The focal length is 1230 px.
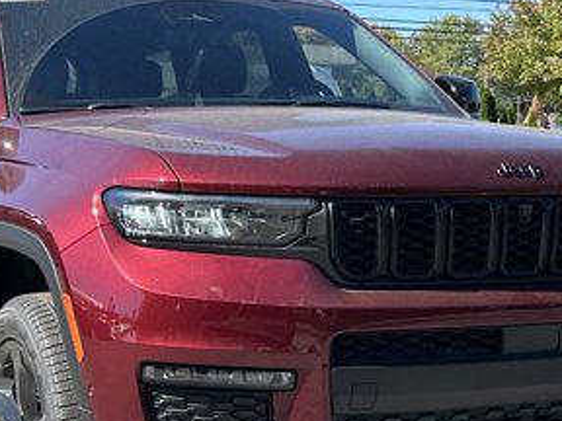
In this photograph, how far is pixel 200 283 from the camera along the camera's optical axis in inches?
108

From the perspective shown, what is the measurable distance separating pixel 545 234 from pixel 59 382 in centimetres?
125

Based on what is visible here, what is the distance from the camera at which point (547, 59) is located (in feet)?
120

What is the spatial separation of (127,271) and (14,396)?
2.73 feet

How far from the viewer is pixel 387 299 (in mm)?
2781

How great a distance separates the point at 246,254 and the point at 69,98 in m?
1.34

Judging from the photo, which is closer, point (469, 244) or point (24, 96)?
point (469, 244)

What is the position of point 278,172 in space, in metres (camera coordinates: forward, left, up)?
(2.83, 0.01, 0.09)

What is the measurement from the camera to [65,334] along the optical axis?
301 cm

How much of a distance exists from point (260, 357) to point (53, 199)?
737mm

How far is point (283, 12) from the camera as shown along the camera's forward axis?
4.69 metres

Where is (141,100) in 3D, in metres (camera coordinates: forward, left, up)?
(3.96, 0.45, 0.35)

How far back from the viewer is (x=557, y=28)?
36419 mm

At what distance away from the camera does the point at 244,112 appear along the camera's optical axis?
147 inches

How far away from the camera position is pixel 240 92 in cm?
417

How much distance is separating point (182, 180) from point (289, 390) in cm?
54

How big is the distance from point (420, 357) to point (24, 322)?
3.51 feet

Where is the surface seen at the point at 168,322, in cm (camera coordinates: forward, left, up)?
(273, 25, -25)

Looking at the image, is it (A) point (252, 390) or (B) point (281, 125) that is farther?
(B) point (281, 125)

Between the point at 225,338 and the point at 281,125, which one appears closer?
the point at 225,338

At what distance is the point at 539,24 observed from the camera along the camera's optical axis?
121ft
